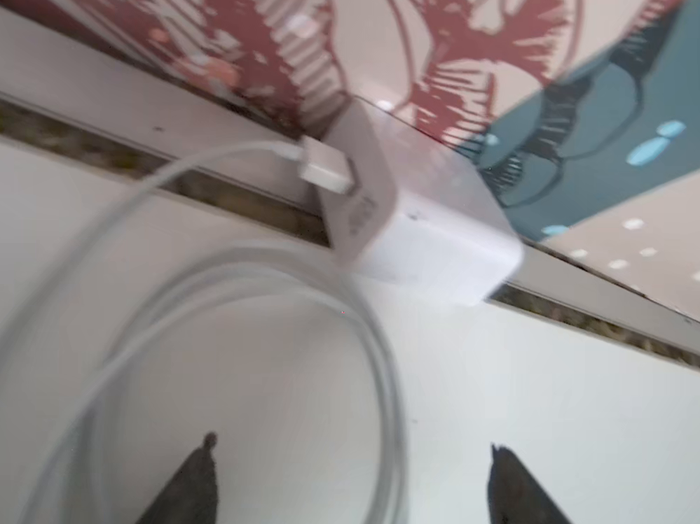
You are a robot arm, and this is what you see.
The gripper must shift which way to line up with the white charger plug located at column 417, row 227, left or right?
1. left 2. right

2.

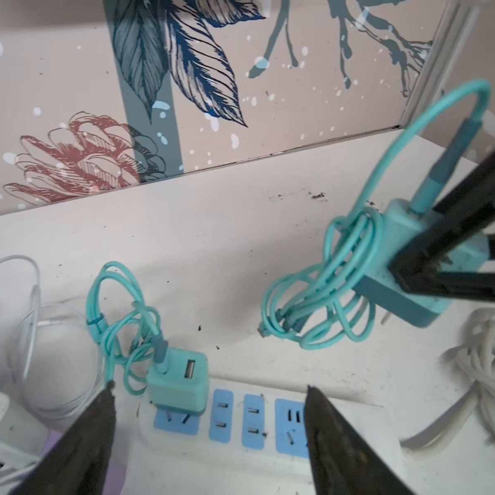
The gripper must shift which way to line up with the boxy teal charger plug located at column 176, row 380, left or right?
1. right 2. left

2.

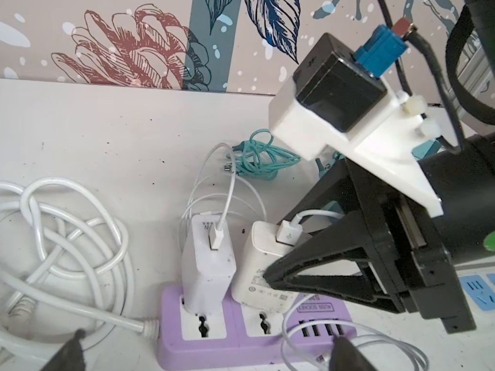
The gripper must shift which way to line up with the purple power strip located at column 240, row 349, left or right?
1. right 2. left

1.

